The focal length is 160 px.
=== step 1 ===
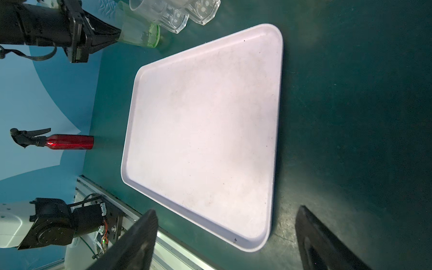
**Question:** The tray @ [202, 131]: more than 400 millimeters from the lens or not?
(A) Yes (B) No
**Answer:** B

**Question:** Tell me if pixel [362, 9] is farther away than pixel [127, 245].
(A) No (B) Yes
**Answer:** B

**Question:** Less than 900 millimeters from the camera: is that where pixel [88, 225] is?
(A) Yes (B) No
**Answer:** A

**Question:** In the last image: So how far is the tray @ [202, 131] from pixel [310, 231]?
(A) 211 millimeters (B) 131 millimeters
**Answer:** A

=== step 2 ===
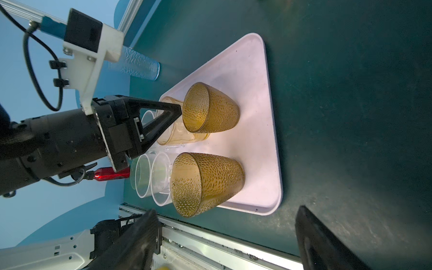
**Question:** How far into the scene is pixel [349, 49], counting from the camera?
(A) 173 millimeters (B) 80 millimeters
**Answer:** A

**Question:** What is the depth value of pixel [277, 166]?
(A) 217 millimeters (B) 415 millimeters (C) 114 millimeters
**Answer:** A

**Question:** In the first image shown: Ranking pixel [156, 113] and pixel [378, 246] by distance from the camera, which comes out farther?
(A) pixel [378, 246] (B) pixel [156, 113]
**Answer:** B

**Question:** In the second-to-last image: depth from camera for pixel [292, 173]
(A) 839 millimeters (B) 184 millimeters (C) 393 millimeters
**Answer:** B

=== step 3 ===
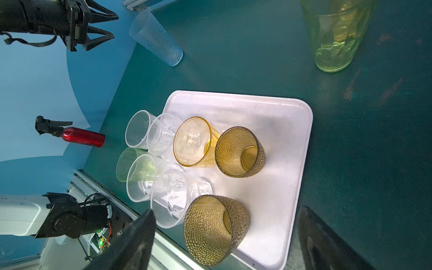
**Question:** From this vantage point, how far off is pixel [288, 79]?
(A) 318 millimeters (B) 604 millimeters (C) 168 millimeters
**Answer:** A

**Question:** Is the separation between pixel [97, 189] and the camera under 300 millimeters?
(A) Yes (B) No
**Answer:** B

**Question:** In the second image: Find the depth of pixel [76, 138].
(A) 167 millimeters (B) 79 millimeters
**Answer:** A

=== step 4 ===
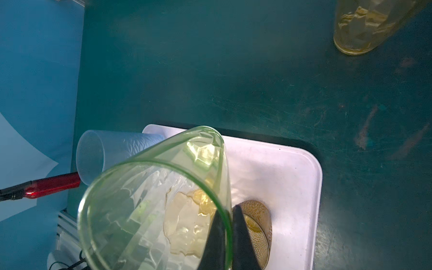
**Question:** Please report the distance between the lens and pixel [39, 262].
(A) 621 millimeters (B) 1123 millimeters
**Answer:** A

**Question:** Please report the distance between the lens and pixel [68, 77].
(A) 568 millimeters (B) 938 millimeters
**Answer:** A

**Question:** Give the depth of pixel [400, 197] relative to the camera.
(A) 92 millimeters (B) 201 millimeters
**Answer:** B

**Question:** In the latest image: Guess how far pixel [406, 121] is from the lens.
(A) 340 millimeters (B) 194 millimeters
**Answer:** B

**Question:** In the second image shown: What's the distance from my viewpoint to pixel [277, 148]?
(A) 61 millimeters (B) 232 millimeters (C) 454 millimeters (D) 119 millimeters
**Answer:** B

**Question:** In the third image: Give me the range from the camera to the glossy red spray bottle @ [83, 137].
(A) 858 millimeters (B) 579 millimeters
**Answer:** B

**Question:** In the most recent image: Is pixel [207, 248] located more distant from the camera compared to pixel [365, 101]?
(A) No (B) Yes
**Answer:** A

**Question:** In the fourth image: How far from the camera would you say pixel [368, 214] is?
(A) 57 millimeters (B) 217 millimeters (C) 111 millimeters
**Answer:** B

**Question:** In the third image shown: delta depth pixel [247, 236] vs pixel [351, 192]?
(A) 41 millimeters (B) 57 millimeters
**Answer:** B

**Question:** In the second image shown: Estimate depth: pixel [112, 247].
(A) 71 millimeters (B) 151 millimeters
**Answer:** A

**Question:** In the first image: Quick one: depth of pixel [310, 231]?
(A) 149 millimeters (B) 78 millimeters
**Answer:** B

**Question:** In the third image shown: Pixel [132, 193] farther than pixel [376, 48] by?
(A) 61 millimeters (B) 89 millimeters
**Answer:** B

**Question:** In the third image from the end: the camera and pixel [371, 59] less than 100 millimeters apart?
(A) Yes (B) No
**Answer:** B

